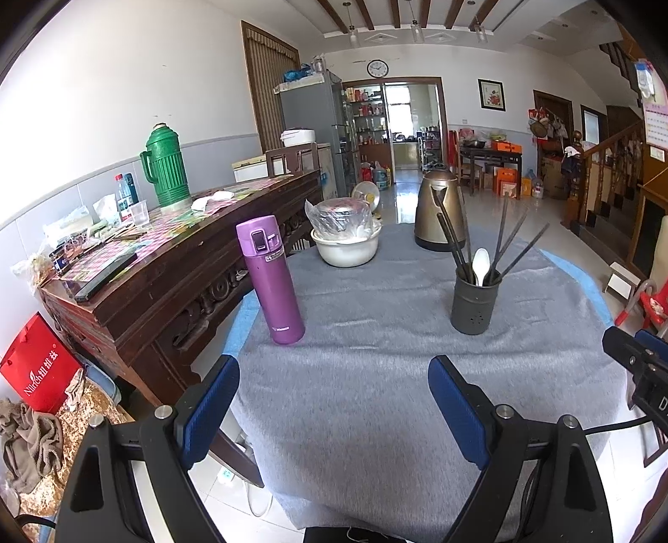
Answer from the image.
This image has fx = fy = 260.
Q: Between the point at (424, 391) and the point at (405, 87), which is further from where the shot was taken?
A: The point at (405, 87)
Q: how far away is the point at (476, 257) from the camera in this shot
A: 390 millimeters
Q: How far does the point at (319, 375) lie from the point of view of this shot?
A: 370 millimeters
